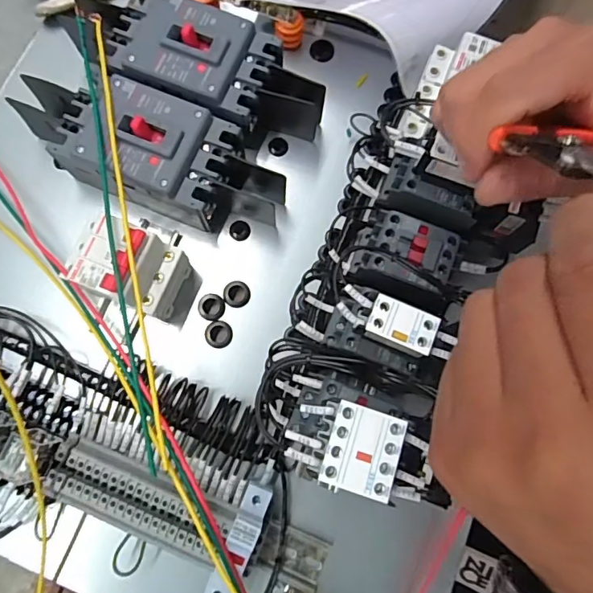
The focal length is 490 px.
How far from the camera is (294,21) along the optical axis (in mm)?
425

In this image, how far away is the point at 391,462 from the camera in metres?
0.272

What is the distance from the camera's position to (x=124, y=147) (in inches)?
14.16

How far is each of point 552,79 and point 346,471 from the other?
0.213 meters

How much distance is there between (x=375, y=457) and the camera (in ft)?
0.894

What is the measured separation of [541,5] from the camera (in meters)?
1.214

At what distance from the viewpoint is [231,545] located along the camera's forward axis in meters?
0.316

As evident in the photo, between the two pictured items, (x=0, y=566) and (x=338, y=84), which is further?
(x=338, y=84)

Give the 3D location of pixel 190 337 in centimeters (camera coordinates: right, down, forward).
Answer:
(-8.8, 3.3, 41.0)

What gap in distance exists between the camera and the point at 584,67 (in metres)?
0.215

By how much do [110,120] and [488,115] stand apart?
271 mm

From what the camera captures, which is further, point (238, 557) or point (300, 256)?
point (300, 256)

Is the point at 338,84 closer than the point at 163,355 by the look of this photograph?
No

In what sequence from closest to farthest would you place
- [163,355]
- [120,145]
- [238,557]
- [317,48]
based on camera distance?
[238,557], [120,145], [163,355], [317,48]

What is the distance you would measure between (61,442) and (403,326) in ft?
0.800

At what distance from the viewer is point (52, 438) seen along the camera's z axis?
1.143 feet

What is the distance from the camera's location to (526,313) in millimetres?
143

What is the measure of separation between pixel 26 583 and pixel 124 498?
0.404 ft

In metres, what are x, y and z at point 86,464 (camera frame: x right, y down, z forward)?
(-0.143, 0.113, 0.337)

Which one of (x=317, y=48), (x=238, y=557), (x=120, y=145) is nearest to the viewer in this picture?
(x=238, y=557)

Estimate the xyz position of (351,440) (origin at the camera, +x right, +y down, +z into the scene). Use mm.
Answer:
(30, 78, 274)

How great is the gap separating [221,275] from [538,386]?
348 mm

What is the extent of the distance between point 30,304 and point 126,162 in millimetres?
153
